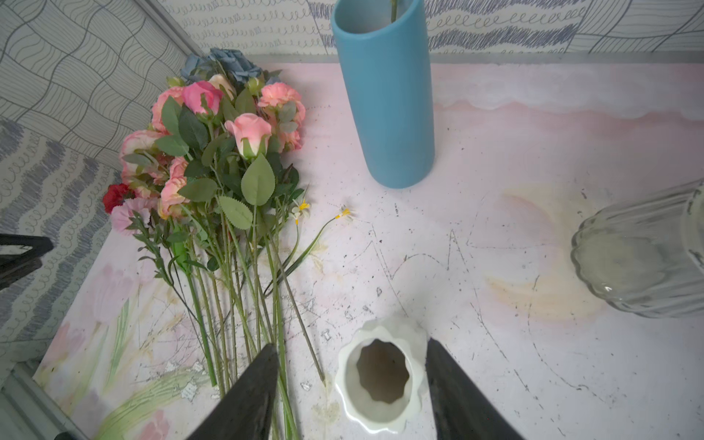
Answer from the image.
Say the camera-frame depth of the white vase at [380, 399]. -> ~14.7 centimetres
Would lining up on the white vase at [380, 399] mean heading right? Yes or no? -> yes
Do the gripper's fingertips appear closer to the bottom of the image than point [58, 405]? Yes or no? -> no
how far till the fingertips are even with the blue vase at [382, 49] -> ~15.2 centimetres
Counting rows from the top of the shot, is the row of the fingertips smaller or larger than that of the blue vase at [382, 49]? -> larger
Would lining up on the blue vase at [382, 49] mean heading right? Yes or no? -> yes
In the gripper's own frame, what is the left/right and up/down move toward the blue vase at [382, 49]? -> 2.3 centimetres right, then 10.9 centimetres up
